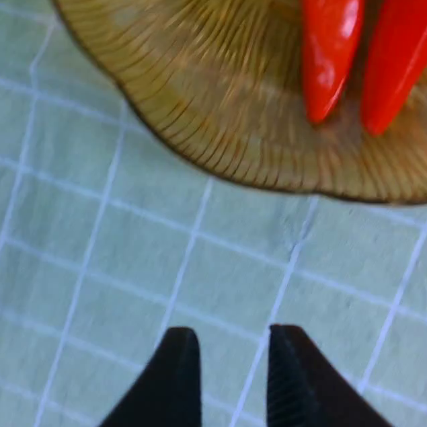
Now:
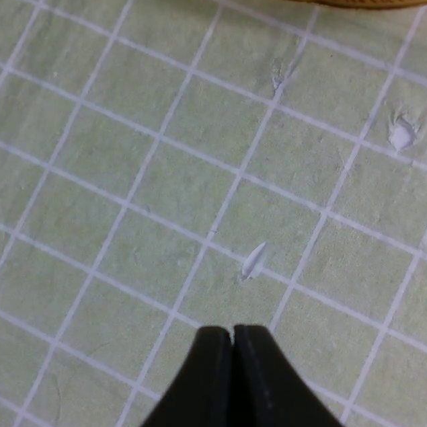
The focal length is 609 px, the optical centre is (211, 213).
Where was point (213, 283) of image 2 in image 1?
out of view
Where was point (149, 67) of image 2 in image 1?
[149, 230]
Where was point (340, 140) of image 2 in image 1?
[371, 307]
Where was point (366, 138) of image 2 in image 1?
[401, 304]
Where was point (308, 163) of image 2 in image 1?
[336, 332]
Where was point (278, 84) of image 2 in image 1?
[292, 245]
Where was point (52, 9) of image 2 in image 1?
[35, 172]
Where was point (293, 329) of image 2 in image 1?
out of view
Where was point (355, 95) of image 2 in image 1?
[384, 255]
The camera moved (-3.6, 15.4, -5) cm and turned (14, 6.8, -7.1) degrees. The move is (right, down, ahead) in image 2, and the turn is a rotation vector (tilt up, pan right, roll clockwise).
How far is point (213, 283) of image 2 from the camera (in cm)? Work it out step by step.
In image 1: out of view, so can't triangulate
Depth by eye: about 31.4 cm
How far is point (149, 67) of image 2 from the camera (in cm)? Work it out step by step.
In image 1: (149, 230)
Lens distortion: small
Corrected for the turn = (149, 230) rotated by (-14, -6.8, 7.1) degrees = (60, 372)
Disparity in y = 372 - 67 = 305 px
Pixels from centre = 372 - 213 = 159 px
Depth = (focal length * move down - pixels from centre * move ahead) / disparity = (609 * 15.4 - 159 * (-5)) / 305 = (9378.6 - (-795)) / 305 = 10173.6 / 305 = 33.4 cm
